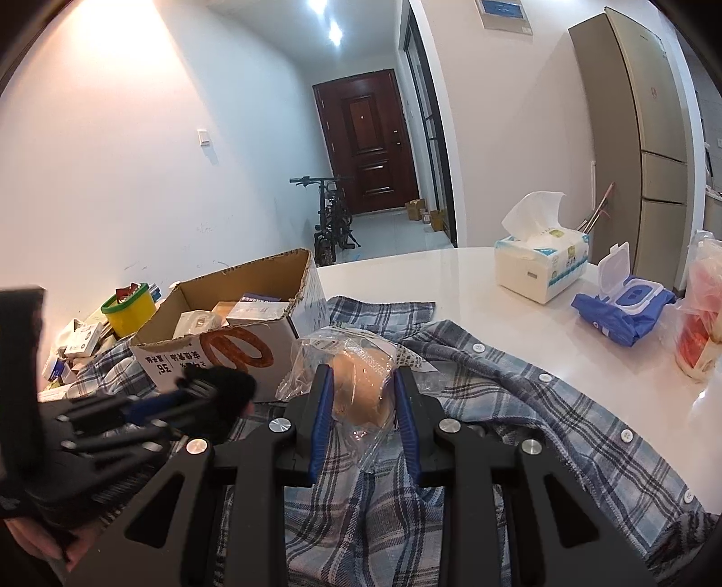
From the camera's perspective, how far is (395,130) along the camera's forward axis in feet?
11.166

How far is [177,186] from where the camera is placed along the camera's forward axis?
0.945m

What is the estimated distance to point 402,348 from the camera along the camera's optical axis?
0.123 meters

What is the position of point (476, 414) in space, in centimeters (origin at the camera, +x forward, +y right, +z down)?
(17.1, 8.2, 7.9)

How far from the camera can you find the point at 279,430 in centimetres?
7.6

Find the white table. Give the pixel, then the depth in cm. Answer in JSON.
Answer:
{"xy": [451, 280], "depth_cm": 39.9}

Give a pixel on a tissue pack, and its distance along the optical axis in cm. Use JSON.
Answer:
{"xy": [542, 267], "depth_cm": 27.6}

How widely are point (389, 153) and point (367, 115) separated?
0.666m

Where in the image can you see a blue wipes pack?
(627, 307)

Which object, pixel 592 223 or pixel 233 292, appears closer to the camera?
pixel 233 292

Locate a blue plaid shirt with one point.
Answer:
(542, 416)

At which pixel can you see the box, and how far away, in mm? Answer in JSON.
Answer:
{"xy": [217, 348], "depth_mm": 214}

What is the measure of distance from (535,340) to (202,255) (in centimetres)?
128.5

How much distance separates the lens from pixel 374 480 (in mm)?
161

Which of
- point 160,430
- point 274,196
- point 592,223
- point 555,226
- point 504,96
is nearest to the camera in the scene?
point 160,430

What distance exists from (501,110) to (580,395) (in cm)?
153.6

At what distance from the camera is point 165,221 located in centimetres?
89.0

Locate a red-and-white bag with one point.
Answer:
(700, 316)

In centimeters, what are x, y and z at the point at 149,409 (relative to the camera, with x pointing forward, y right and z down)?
(14.1, -14.6, 7.5)

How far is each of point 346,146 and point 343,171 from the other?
381mm

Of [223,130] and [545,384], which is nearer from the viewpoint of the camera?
[545,384]

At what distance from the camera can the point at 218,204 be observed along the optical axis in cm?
125.1

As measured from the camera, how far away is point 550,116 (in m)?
1.021
